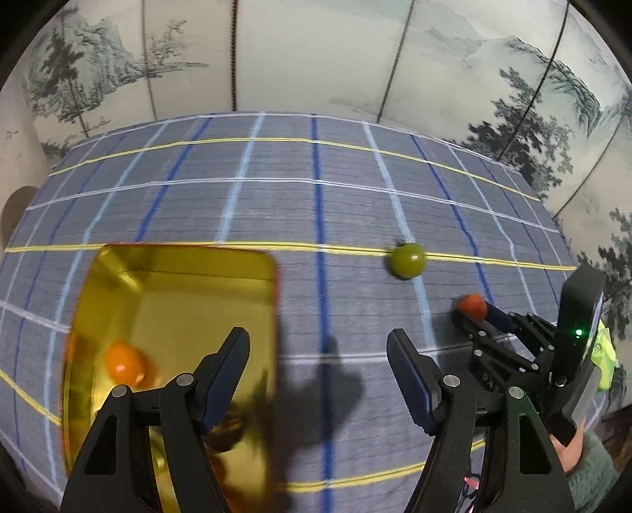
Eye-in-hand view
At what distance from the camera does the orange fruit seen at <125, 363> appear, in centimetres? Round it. 13 centimeters
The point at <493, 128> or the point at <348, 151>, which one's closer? The point at <348, 151>
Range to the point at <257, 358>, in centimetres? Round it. 18 centimeters
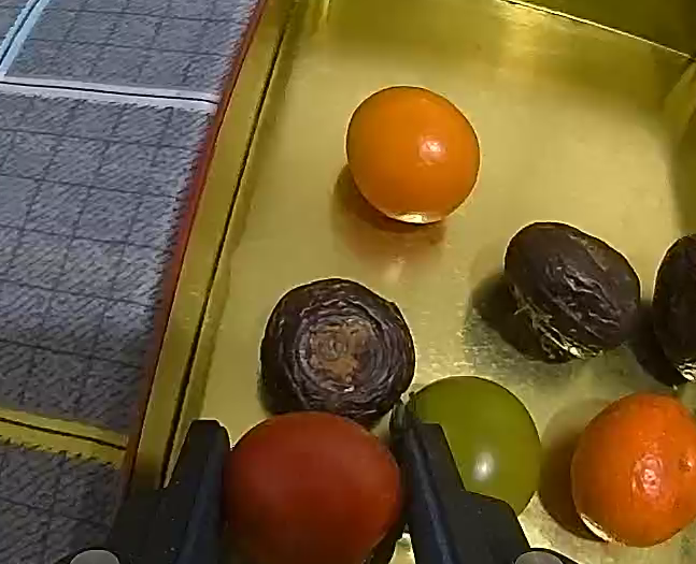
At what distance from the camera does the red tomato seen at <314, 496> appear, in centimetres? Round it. 10 centimeters
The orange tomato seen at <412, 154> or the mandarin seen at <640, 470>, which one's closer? The mandarin
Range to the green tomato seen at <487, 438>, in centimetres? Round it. 13 centimeters
